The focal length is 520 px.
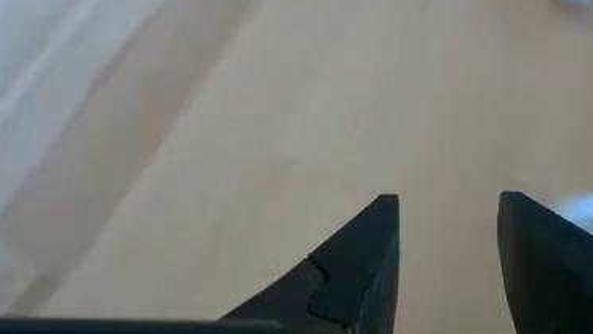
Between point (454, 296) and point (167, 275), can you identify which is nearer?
point (454, 296)

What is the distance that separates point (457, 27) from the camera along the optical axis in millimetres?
212

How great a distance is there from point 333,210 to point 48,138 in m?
0.139

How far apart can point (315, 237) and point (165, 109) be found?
0.093 meters

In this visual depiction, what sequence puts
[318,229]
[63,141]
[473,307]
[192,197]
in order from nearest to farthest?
[473,307] < [318,229] < [192,197] < [63,141]

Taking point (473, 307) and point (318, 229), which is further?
point (318, 229)

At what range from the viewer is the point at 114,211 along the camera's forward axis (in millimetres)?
229

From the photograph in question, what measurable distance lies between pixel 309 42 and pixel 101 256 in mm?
122

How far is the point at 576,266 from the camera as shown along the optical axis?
67 mm

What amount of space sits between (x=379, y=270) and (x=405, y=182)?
0.403 ft

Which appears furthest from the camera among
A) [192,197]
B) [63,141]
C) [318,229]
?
[63,141]

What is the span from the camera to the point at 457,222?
0.601ft

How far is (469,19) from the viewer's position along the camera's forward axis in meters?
0.211

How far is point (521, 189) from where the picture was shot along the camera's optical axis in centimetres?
18.0

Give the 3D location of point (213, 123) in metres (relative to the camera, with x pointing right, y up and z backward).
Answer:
(-0.035, 0.019, -0.231)

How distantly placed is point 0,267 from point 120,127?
72 millimetres

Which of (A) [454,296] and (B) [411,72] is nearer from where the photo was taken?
(A) [454,296]

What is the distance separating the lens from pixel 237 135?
0.739ft

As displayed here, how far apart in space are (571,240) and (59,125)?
0.236 m

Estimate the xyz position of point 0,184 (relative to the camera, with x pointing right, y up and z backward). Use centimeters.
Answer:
(-12.7, -0.7, -25.2)

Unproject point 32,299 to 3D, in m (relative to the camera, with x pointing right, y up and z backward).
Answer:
(-0.100, -0.051, -0.225)

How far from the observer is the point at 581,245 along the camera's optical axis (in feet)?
0.239

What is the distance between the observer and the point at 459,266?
17.8cm
